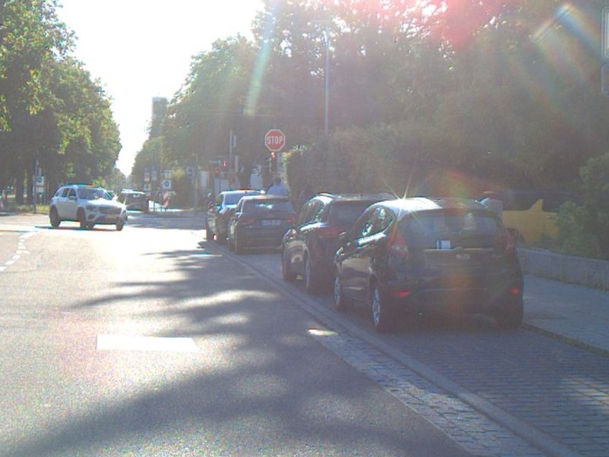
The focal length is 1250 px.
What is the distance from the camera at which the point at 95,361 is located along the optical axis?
11.5 m

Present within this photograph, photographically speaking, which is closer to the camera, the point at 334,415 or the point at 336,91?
the point at 334,415

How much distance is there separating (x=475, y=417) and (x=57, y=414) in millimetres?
3061

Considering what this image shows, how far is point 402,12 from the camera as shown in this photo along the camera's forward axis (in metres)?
51.3

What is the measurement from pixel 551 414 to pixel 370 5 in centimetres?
4138

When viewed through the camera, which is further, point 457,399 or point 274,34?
point 274,34

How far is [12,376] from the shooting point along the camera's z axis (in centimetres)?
1029

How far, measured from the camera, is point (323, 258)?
1908cm

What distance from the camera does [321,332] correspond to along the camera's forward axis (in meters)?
15.0

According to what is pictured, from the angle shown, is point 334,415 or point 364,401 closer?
point 334,415

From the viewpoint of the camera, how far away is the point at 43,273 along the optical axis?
74.1 feet

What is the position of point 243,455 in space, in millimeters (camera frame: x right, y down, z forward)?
(-370, 1303, 7625)

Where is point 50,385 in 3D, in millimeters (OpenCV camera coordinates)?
(-2041, 1201, 9949)

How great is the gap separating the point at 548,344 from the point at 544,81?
1876 cm

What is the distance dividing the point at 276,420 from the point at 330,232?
1028cm

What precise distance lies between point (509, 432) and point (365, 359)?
3715 mm

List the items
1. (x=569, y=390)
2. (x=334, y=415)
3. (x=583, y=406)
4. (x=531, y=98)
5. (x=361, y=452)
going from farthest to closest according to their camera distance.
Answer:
(x=531, y=98) > (x=569, y=390) > (x=583, y=406) > (x=334, y=415) > (x=361, y=452)

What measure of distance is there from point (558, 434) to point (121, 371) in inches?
157

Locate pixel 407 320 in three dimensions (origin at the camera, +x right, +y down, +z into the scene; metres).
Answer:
(1.18, 1.00, 14.70)

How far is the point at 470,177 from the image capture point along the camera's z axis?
1295 inches

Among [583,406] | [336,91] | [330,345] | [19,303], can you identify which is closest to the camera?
[583,406]

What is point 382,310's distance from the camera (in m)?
14.5

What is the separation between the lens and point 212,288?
20.8 meters
